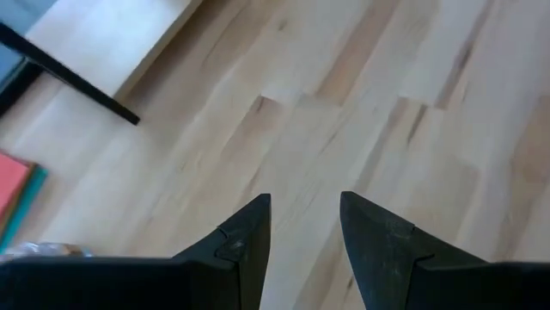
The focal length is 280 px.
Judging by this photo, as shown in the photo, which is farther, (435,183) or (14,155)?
(14,155)

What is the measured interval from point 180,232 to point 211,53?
21.1 cm

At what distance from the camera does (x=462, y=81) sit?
0.854 ft

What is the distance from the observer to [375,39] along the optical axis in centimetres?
29.7

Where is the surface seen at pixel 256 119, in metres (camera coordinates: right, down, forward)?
(-0.021, -0.040, 0.292)

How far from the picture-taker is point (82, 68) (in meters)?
0.31

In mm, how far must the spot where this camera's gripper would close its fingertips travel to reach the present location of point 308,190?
147

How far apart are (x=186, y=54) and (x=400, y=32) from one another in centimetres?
25.1

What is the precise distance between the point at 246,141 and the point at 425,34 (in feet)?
0.71

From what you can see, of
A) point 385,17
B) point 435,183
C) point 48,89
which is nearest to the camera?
point 435,183

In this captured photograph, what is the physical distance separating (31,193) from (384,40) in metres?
0.43

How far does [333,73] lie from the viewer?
0.958 ft

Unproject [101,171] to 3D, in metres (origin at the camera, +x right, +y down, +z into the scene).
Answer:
(-0.196, 0.016, 0.310)

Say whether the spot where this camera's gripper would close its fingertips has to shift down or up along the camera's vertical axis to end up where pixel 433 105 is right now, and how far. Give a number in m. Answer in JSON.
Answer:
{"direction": "up", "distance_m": 0.068}

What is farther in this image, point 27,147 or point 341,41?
point 27,147

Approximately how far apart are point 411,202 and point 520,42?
0.626ft

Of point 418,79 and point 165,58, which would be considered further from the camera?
point 165,58

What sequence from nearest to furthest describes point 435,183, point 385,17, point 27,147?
point 435,183 < point 385,17 < point 27,147

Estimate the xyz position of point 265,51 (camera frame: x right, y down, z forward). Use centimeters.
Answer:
(-1.3, -12.3, 32.2)

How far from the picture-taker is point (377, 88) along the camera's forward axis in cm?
27.6

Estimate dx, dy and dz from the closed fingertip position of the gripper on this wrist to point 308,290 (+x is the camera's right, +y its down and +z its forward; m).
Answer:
(0.015, 0.089, 0.117)

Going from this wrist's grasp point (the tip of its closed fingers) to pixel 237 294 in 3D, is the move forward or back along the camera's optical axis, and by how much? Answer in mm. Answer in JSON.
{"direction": "back", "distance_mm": 51}

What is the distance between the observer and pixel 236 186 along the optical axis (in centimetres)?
27.1

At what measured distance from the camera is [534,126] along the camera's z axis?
0.23 metres

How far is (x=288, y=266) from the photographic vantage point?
0.773 ft

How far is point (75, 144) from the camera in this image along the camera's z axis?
332 millimetres

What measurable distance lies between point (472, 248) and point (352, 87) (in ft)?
0.57
